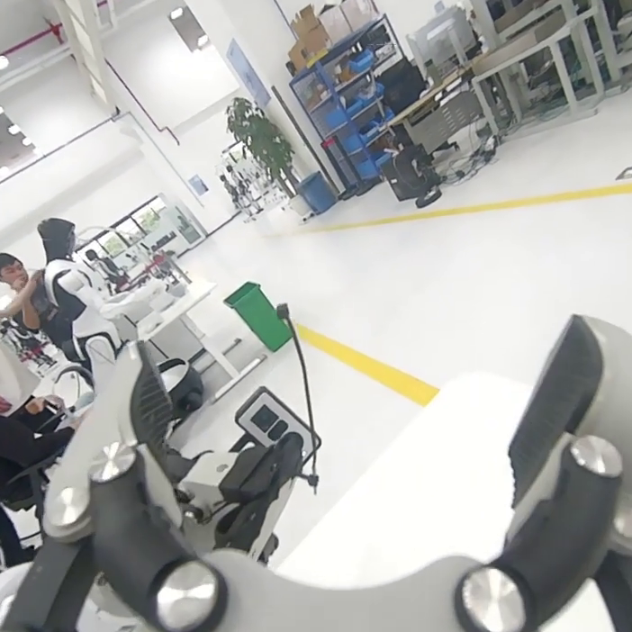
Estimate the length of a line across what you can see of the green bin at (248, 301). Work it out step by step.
True size: about 49.8 cm
Edges: (237, 289), (286, 341)
Apparent size = sqrt((286 - 237)^2 + (341 - 289)^2) = 71 px
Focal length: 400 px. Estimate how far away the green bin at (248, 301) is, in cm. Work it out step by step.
Depth = focal length * true size / apparent size = 400 * 49.8 / 71 = 280.6 cm
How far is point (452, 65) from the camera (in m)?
3.760
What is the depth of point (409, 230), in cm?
329.6
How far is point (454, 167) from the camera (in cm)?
378.5
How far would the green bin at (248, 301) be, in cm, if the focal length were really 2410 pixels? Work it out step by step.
Depth = focal length * true size / apparent size = 2410 * 49.8 / 71 = 1690.4 cm
